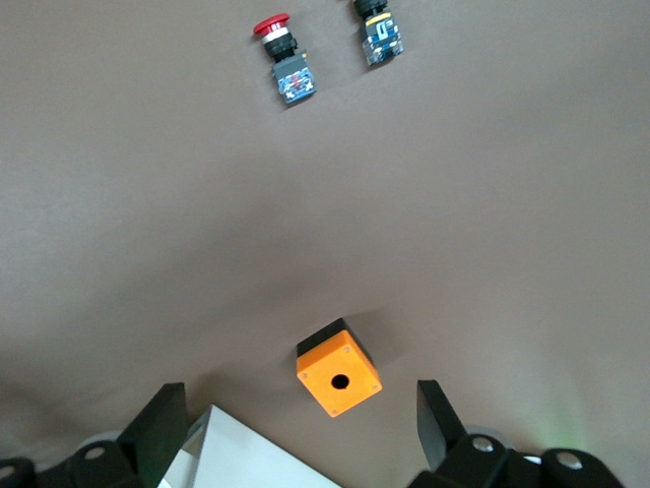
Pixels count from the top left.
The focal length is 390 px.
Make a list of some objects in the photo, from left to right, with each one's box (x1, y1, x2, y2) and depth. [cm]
- red emergency stop button: [253, 13, 290, 36]; 36.5 cm
- orange box: [297, 319, 383, 417]; 45.0 cm

